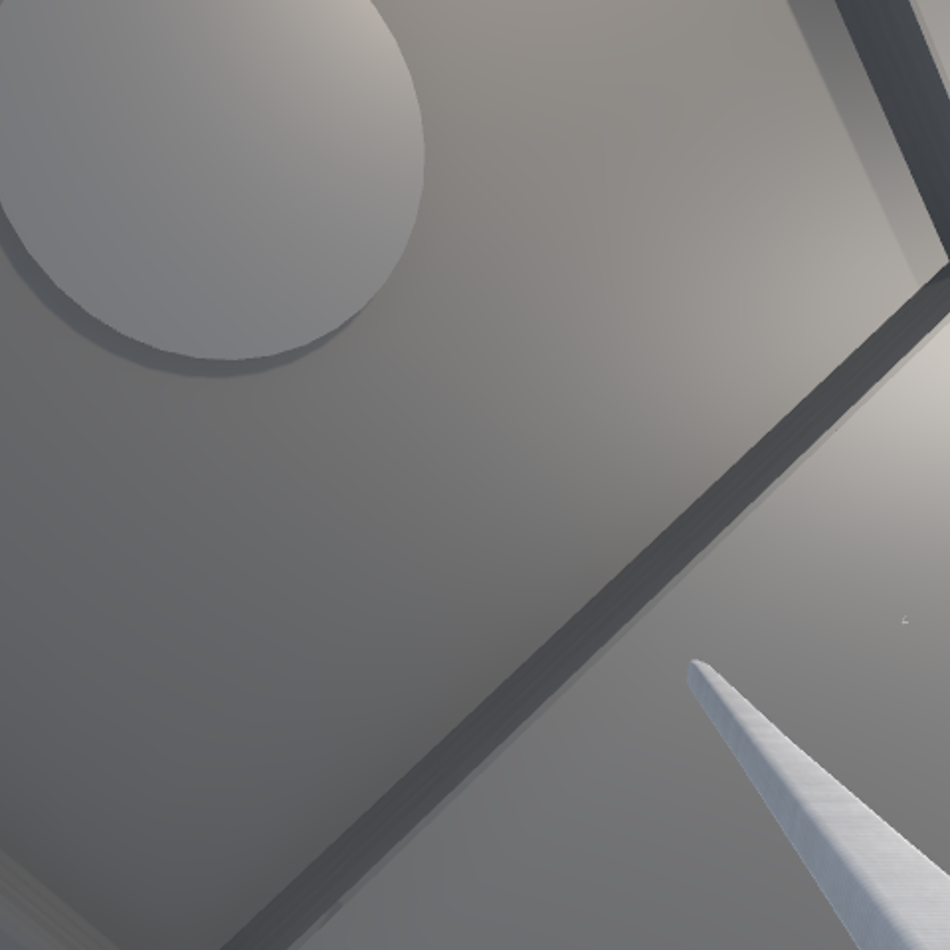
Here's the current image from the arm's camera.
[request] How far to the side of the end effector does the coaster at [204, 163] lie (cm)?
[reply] left 3
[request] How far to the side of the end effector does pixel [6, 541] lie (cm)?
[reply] left 7
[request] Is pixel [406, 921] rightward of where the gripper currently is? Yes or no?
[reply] yes
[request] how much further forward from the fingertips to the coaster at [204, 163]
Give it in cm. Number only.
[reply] 7
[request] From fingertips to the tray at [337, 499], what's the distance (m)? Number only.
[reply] 0.07
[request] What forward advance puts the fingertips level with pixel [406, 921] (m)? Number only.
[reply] 0.06
